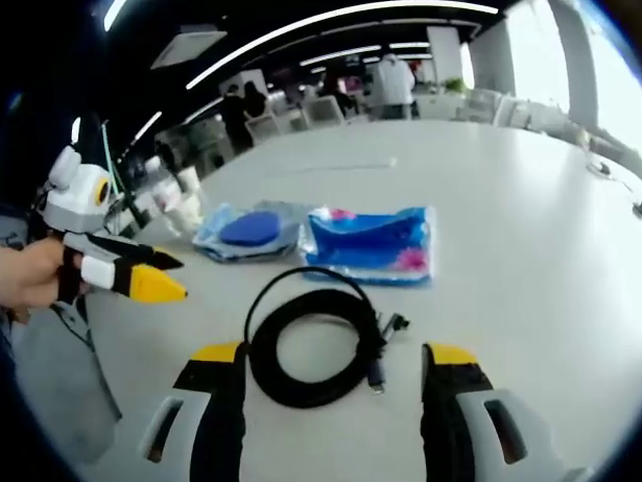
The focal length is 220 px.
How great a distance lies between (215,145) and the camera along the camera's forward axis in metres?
3.863

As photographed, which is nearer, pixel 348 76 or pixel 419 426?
pixel 419 426

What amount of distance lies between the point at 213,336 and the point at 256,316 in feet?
0.173

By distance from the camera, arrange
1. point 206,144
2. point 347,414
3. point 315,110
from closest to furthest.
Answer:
point 347,414
point 315,110
point 206,144

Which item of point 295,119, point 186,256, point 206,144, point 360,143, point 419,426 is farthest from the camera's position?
point 206,144

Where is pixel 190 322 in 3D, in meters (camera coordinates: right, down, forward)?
(-0.153, 0.093, 0.212)

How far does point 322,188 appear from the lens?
1.306ft

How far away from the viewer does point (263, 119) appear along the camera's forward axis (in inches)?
98.69

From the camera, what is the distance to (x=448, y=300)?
0.528 ft

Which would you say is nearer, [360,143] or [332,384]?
[332,384]

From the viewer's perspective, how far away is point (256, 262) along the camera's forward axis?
27.0 centimetres

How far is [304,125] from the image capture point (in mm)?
3138

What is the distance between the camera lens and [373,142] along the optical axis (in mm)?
593

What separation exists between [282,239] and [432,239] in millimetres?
179

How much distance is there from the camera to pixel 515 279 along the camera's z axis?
149mm

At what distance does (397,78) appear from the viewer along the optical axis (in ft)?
6.468

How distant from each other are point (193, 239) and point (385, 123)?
854 mm

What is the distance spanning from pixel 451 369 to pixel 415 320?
0.092m

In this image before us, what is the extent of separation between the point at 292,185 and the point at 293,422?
0.412 m

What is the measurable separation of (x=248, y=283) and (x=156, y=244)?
371 millimetres

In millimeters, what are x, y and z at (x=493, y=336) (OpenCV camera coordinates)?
(133, 74, 121)

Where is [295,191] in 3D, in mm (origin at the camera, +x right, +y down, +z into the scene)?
(-48, -96, 417)
